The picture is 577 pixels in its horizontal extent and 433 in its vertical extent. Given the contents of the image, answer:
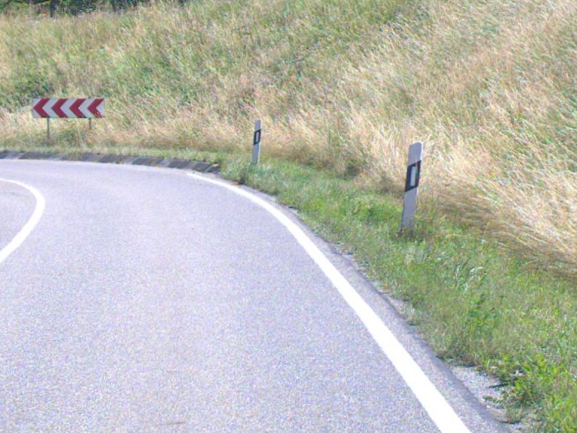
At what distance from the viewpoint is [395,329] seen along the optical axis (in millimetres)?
16304

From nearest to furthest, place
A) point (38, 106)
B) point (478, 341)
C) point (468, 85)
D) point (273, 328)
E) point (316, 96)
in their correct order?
point (478, 341)
point (273, 328)
point (468, 85)
point (316, 96)
point (38, 106)

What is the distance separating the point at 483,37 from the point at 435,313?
112 feet

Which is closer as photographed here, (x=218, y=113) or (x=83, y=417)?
(x=83, y=417)

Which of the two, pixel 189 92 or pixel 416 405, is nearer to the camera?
pixel 416 405

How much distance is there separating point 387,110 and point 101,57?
34392 millimetres

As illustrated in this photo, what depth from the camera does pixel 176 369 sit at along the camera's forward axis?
559 inches

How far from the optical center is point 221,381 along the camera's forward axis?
13559 mm

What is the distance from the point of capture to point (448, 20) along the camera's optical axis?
5912 cm

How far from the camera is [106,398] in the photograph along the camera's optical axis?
42.3 feet

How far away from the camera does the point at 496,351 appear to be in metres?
14.1

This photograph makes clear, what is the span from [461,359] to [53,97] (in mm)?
54006

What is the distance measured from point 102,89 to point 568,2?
30240 mm

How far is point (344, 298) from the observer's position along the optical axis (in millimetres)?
18787

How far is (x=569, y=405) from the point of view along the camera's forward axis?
11513mm

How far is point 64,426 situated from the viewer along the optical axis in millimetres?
11938

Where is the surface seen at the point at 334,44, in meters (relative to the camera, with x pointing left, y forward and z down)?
(-1.11, 63.01, -4.17)

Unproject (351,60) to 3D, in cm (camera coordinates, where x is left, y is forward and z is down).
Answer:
(-145, 5958, -356)

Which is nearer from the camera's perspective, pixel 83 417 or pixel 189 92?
pixel 83 417

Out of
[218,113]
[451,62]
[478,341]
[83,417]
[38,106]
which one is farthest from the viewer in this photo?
[38,106]

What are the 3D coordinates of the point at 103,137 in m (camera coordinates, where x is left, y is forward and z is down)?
(4.47, 62.73, -1.90)

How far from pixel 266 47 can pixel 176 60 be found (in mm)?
5415

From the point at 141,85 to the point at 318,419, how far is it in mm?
59841
